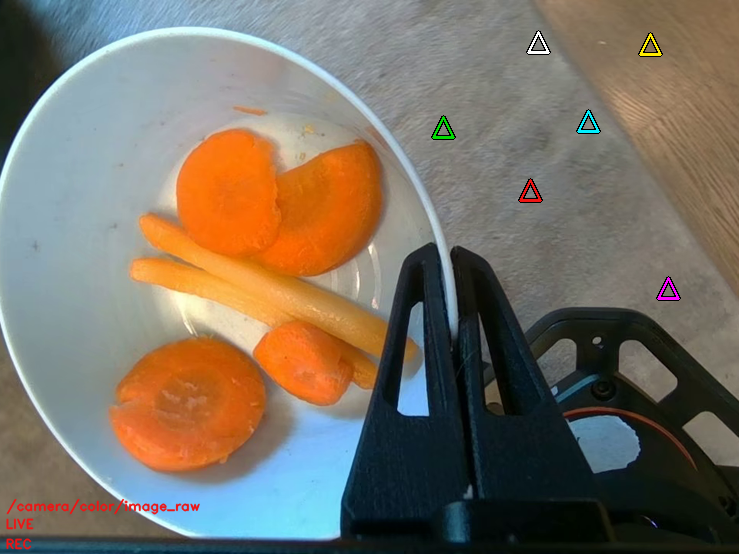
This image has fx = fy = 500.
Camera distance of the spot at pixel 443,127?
721 mm or so.

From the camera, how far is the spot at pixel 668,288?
About 709 mm.

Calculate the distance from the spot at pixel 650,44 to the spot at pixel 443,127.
Somewhere around 309 mm.

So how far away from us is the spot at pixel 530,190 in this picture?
Its depth is about 717 mm.

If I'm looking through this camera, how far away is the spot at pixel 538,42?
The spot at pixel 538,42 sits about 680 mm away.

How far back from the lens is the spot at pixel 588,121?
Approximately 688 mm.

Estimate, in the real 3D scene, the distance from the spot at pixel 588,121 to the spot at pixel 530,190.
roughly 127 mm

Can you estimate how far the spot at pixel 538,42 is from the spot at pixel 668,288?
It's about 409 mm.

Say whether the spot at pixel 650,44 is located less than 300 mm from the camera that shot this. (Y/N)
N.

